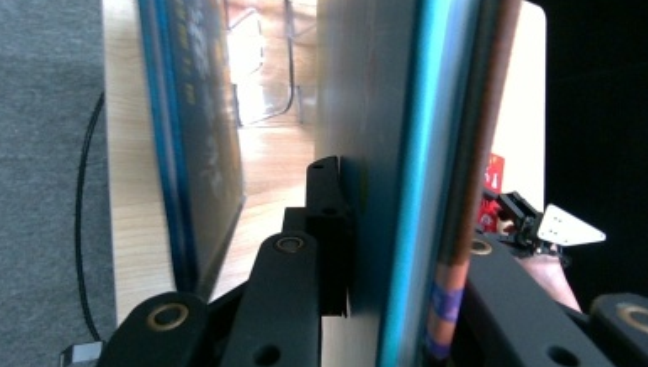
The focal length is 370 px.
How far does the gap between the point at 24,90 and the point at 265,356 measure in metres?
1.026

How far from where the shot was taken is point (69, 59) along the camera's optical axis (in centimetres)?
84.7

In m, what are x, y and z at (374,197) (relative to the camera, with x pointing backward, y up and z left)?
(-0.067, -0.003, -0.009)

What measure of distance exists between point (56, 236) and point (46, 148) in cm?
20.3

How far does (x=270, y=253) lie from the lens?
0.075 m

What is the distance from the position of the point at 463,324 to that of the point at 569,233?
0.561 metres

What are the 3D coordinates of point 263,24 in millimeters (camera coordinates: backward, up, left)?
(-411, 180, 68)

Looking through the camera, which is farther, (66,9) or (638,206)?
(638,206)

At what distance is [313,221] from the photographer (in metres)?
0.088

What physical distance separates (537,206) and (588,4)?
0.953 m

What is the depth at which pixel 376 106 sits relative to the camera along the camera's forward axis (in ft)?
0.216

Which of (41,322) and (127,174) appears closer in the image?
(127,174)

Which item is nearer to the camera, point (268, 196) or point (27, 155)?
point (268, 196)

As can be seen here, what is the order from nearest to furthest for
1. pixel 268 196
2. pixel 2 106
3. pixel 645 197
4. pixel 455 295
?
pixel 455 295 < pixel 268 196 < pixel 2 106 < pixel 645 197

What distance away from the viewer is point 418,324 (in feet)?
0.200

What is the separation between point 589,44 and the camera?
124.3 centimetres

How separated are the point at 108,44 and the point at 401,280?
0.370 meters

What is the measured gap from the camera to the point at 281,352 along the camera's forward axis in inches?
2.02

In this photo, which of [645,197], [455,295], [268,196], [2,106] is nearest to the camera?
[455,295]

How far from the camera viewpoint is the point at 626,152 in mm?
1109

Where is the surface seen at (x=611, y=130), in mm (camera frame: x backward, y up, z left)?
(-1152, 169, -914)

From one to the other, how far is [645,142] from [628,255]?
0.340m

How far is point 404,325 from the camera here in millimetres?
61
